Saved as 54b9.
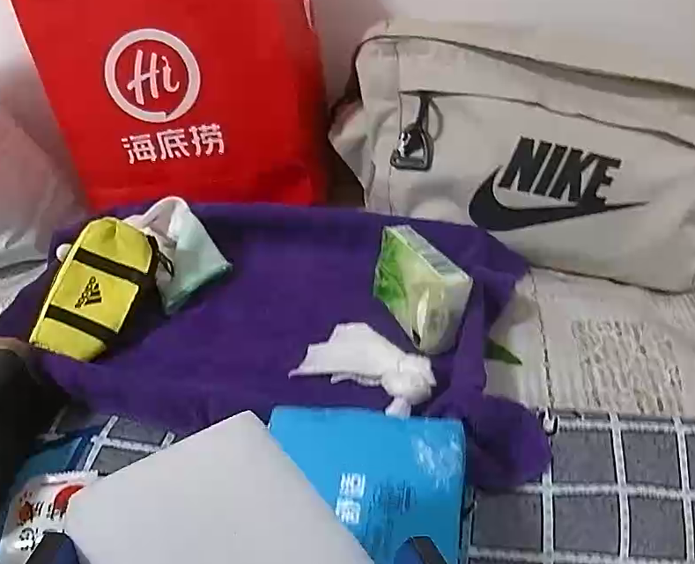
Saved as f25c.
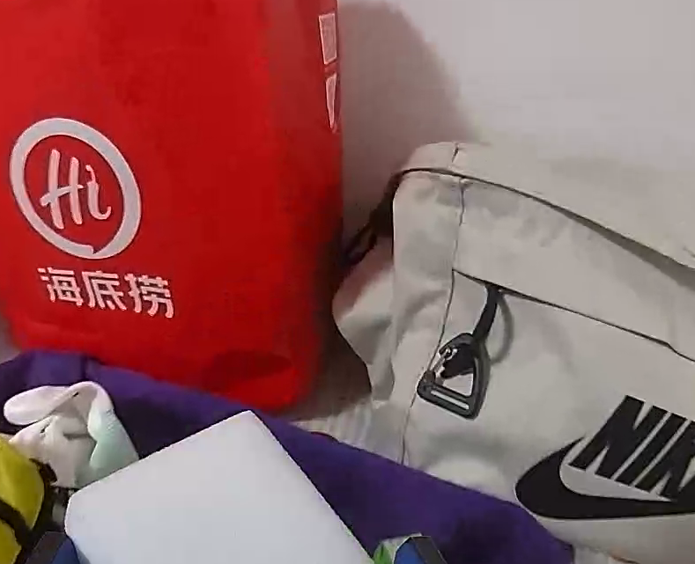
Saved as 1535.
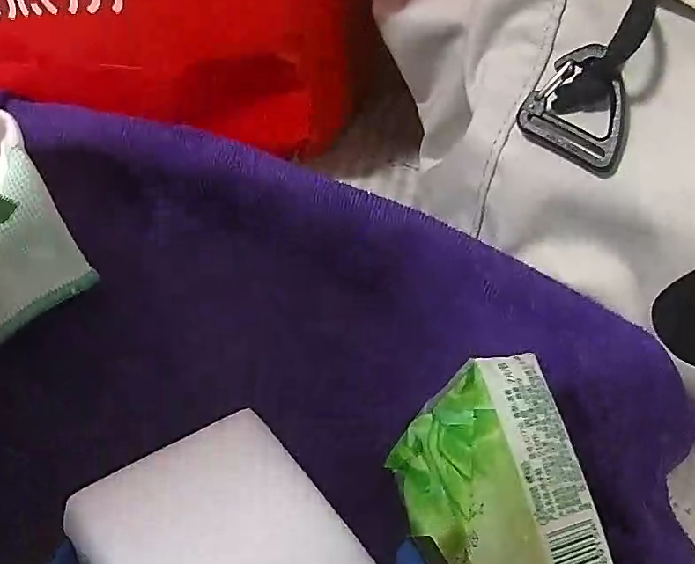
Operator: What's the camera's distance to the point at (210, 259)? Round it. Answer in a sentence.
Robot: That's 0.19 m.
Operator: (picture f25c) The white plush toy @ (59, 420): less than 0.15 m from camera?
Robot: No
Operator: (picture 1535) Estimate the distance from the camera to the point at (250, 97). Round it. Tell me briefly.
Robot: Maybe 0.19 m.
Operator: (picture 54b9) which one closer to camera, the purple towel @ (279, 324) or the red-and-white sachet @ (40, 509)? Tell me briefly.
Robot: The red-and-white sachet, by the look of it.
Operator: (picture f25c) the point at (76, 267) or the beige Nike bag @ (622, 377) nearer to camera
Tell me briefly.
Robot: The beige Nike bag @ (622, 377), by the look of it.
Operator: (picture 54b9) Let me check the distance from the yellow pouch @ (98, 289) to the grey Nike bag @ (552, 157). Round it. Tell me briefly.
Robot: approx 0.34 m
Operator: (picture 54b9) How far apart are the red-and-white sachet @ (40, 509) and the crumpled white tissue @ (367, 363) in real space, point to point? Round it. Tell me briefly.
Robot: About 0.21 m apart.
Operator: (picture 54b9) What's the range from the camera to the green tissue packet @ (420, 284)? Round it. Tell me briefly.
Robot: Roughly 0.32 m from the viewpoint.
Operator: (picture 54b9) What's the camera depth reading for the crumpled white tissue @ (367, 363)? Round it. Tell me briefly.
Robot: 0.31 m or so.
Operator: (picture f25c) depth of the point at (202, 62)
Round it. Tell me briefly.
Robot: 0.21 m from the camera.
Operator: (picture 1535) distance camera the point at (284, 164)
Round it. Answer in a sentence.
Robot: The depth is 0.18 m.
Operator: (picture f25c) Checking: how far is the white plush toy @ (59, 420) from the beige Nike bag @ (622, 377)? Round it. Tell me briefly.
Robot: Looks like 0.29 m.
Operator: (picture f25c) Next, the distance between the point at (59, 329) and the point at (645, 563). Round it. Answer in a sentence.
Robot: I'd say 0.39 m.
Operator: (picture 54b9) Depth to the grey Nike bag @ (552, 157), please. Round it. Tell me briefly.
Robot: Estimated at 0.38 m.
